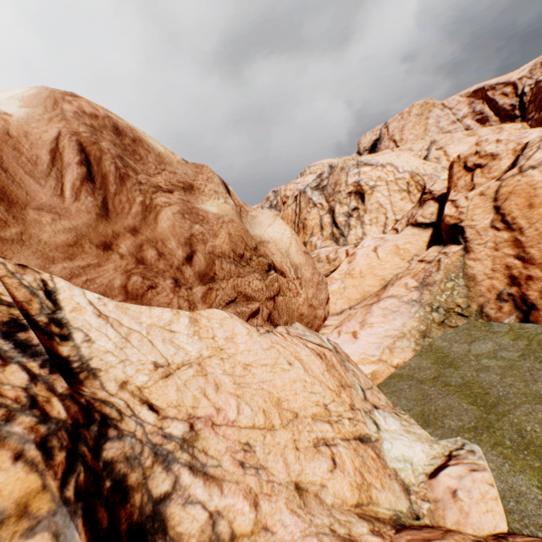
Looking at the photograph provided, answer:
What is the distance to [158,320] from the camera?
776cm

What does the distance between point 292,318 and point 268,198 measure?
41.3 m

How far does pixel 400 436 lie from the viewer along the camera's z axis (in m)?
7.60

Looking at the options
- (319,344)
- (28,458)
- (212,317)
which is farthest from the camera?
(319,344)

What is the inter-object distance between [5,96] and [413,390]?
51.3ft

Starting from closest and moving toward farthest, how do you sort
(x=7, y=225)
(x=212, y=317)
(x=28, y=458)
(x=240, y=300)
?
(x=28, y=458)
(x=7, y=225)
(x=212, y=317)
(x=240, y=300)

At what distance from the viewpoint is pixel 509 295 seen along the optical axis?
11.9m

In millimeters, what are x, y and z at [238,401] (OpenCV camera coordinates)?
(-784, 3148, 6520)

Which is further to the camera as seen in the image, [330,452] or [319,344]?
[319,344]

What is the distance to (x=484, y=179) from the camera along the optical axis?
14.6m

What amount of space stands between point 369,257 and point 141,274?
48.2ft

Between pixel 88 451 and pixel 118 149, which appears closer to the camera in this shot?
pixel 88 451

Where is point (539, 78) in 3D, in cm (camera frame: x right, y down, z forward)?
(5091, -3659, 5147)

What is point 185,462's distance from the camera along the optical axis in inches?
191

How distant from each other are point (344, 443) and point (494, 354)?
25.2 ft

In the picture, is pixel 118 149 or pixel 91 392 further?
pixel 118 149

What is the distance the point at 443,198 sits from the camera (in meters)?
18.6

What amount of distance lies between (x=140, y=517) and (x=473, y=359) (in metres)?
11.7

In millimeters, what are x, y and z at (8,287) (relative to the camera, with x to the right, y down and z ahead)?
(-5444, 343, 5629)

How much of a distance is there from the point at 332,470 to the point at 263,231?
10512 millimetres

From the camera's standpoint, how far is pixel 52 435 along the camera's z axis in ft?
11.5

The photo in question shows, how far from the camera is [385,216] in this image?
94.9 feet

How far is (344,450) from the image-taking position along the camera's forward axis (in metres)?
6.47
